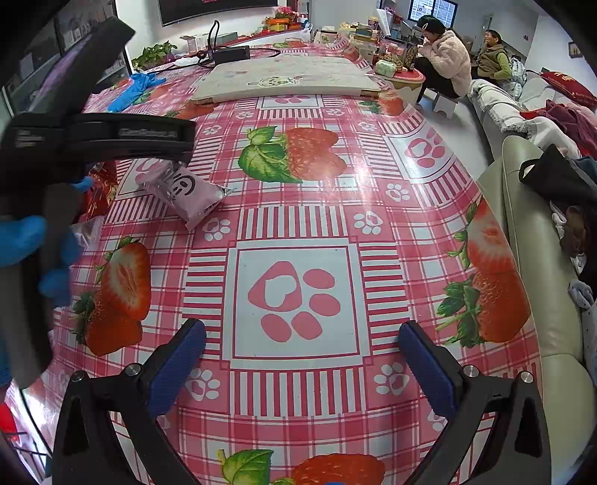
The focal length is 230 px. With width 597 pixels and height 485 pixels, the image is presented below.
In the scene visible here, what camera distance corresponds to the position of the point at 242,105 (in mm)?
221

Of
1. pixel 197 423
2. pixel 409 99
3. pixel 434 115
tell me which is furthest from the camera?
pixel 434 115

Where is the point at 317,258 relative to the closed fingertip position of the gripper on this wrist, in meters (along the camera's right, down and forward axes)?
(0.008, -0.035, 0.002)

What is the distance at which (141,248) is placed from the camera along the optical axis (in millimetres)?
133

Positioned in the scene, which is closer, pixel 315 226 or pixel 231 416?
pixel 231 416

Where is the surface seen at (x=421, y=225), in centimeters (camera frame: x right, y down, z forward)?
(8.2, -2.1, 14.1)

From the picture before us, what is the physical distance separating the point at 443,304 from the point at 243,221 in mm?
133

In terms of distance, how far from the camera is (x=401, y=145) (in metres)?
0.182

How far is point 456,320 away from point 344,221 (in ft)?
0.305

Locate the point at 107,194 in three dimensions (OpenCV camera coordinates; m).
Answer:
(-0.165, -0.053, 0.140)

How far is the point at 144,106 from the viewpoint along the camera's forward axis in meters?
0.249

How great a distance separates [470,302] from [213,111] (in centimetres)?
30.3

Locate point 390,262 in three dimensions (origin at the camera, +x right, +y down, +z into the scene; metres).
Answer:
(0.052, 0.003, 0.129)

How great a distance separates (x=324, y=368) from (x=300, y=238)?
0.075m

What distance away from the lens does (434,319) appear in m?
0.111

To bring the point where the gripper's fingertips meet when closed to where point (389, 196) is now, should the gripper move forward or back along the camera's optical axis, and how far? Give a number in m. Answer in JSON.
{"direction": "forward", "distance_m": 0.023}

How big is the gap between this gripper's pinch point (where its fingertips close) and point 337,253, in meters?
0.043

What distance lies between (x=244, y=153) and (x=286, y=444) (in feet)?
0.662

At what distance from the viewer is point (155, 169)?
153 mm

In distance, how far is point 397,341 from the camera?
0.108 meters

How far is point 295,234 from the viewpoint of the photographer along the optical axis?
138mm

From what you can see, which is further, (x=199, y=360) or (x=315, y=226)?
(x=315, y=226)

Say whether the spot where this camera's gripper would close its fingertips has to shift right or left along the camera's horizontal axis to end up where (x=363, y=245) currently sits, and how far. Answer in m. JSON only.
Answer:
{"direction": "right", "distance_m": 0.036}

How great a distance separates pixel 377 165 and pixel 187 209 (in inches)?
5.71

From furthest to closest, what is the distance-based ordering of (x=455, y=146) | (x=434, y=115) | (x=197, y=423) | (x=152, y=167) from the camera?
(x=434, y=115) → (x=455, y=146) → (x=152, y=167) → (x=197, y=423)

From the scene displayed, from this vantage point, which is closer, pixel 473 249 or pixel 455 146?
pixel 473 249

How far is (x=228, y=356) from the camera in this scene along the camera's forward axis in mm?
105
